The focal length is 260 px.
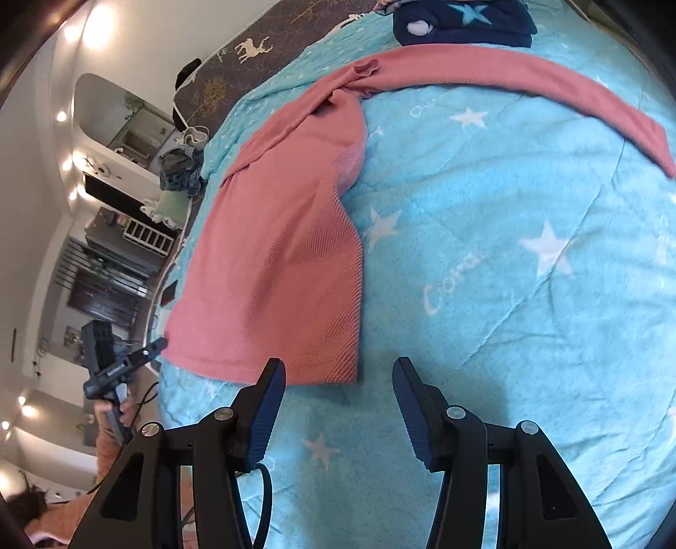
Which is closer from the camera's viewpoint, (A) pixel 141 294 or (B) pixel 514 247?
(B) pixel 514 247

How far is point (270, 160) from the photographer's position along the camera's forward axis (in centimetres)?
32.7

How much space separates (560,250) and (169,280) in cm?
123.2

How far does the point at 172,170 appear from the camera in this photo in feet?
3.48

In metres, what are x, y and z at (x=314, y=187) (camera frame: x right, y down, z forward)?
(-0.021, -0.093, 0.210)

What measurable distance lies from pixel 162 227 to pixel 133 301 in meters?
1.58

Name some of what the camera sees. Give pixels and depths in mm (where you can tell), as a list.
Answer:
- garment [279,253]: 208 mm
- dark blue star-print cloth [460,20]

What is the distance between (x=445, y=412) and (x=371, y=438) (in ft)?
0.19

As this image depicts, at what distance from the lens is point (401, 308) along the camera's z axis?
0.434ft

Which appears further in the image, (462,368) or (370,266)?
(370,266)

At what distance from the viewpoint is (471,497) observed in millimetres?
40

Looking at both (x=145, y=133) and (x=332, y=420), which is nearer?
(x=332, y=420)

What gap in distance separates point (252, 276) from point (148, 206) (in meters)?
3.49

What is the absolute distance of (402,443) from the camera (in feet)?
0.35

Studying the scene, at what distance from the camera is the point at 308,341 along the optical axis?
158mm

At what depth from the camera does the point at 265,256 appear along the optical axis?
0.22 metres

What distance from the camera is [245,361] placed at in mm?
196

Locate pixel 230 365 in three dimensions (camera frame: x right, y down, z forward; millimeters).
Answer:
(-94, 60, 207)
